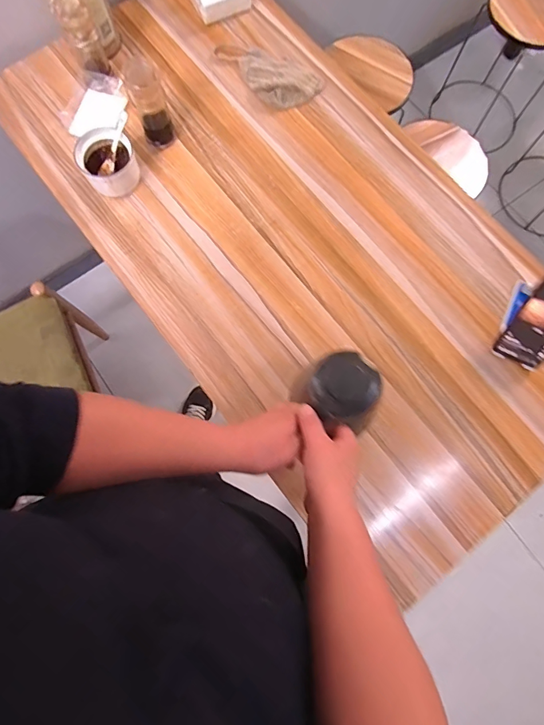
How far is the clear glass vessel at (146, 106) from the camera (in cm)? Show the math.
Endpoints: (131, 58), (168, 145)
Physical span ~ 16.1 cm
Span in the image = sqrt((168 - 131)**2 + (145 - 58)**2) = 95 px
Focal length ~ 420 px
Depth = focal length * physical span / span in the image = 420 * 16.1 / 95 = 71.2 cm
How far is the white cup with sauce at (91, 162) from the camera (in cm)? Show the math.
Endpoints: (108, 128), (109, 197)
Physical span ~ 11.9 cm
Span in the image = sqrt((109 - 108)**2 + (197 - 128)**2) = 69 px
Depth = focal length * physical span / span in the image = 420 * 11.9 / 69 = 72.4 cm
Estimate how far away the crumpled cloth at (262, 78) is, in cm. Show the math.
Endpoints: (215, 48), (312, 100)
Physical span ~ 20.9 cm
Span in the image = sqrt((312 - 215)**2 + (100 - 48)**2) = 110 px
Depth = focal length * physical span / span in the image = 420 * 20.9 / 110 = 79.8 cm
